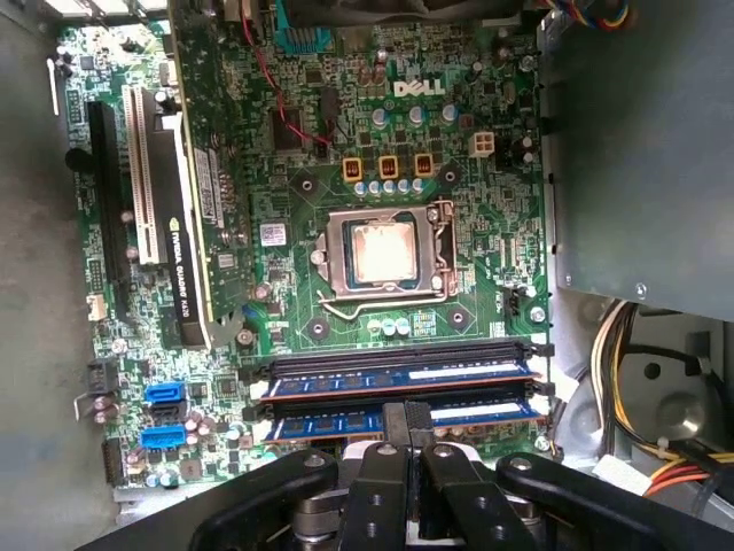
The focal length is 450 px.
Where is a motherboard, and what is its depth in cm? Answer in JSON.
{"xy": [304, 201], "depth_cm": 23.7}
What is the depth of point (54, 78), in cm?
22.6
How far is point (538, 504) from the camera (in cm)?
10.2
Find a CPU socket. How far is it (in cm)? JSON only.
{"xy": [393, 253], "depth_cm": 23.5}
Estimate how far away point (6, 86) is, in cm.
19.6
